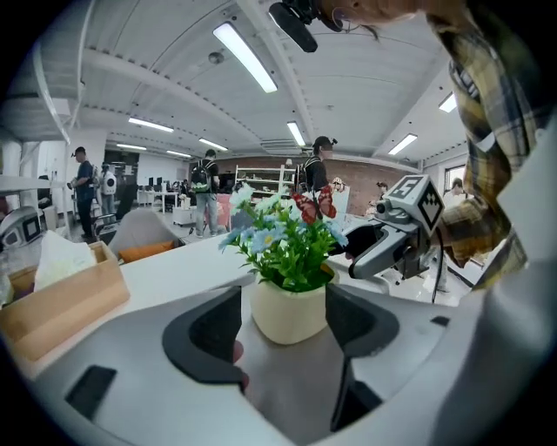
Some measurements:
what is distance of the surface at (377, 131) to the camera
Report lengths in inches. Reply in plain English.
From the lens, the surface at (377, 131) is about 96.7 inches away.
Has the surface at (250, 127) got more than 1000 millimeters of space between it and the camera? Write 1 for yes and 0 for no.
1
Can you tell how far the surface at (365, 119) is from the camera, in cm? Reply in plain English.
From the lens, the surface at (365, 119) is about 214.0 centimeters away.
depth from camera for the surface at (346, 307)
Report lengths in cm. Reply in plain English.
The surface at (346, 307) sits 7.0 centimeters from the camera.
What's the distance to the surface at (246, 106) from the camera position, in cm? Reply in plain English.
Measured from the camera, the surface at (246, 106) is 221.2 centimeters away.
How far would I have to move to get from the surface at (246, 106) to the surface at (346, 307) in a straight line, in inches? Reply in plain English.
The 3D distance between the surface at (246, 106) and the surface at (346, 307) comes to 134.0 inches.
